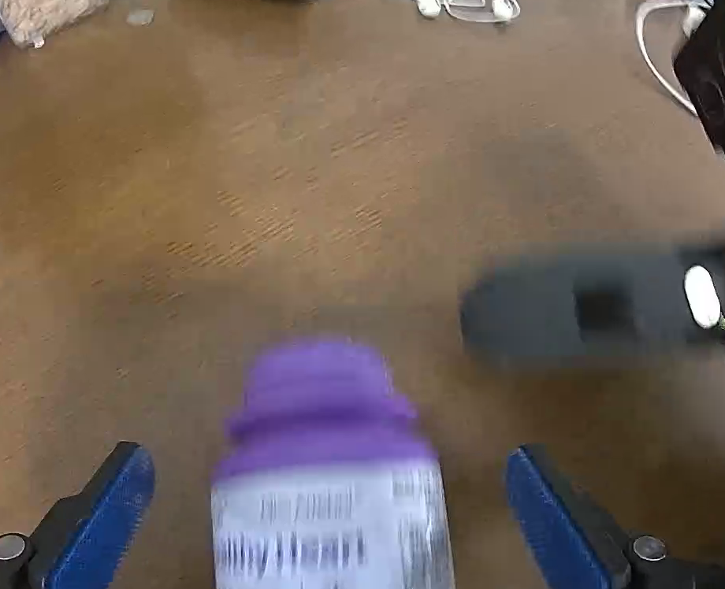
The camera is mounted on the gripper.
Compute the depth of pixel 621,14 in camera coordinates.
1) 20.0in
2) 14.3in
2)
Let me know the depth of the bench at pixel 253,168.
1) 3.1in
2) 8.9in
3) 1.9in
4) 5.3in
2)
Find the depth of pixel 464,223.
1) 2.2in
2) 8.4in
3) 4.4in
2)
Please report the distance between the lens and pixel 28,450.
1) 6.0in
2) 3.4in
1)
